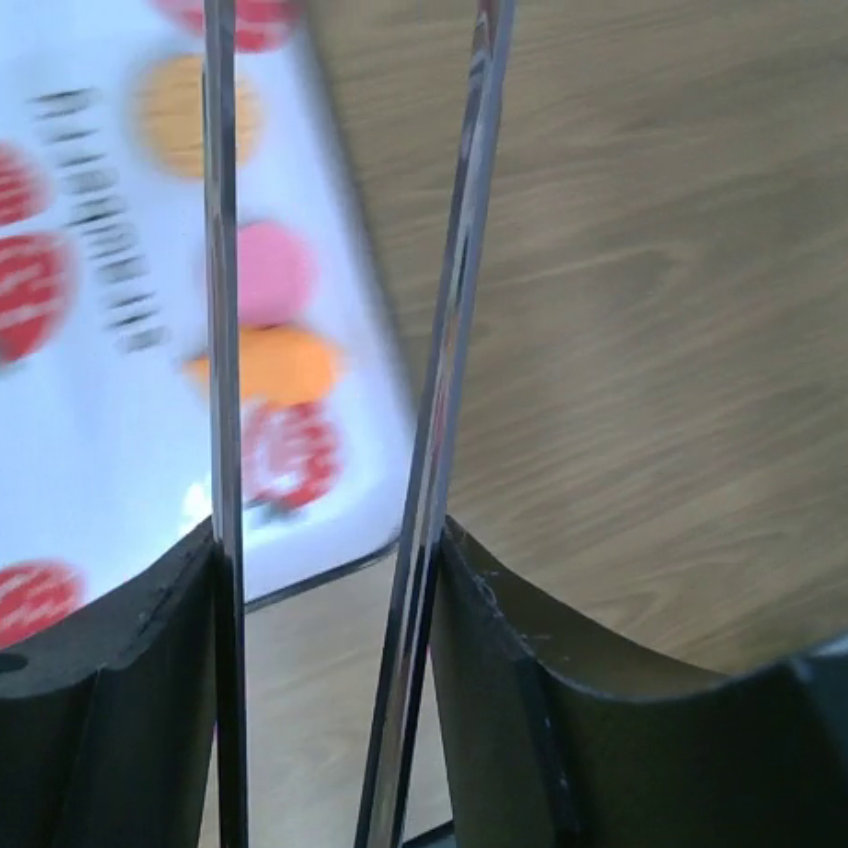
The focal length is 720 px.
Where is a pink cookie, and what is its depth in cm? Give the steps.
Location: (278, 271)
Edges: (275, 223), (275, 324)
Size in pixels = 324 − 223 = 101 px
True size ≈ 4.3 cm
Distance = focal length × true size / size in pixels = 720 × 4.3 / 101 = 30.7 cm
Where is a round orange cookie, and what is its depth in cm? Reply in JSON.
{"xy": [168, 114], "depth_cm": 29.4}
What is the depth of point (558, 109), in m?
0.34
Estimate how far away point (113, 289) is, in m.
0.30
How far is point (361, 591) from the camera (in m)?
0.35
